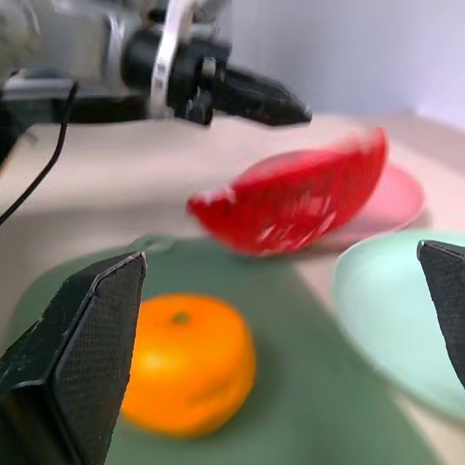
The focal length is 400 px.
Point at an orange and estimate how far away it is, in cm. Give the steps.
Location: (192, 380)
Opposite edges: (180, 437), (205, 296)
Span in pixels = sqrt((205 - 180)^2 + (437 - 296)^2) = 143 px
Actual span ≈ 6.6 cm
Depth = focal length * actual span / span in pixels = 400 * 6.6 / 143 = 18.5 cm
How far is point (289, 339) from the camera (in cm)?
25.5
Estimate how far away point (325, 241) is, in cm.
35.5
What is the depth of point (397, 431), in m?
0.20
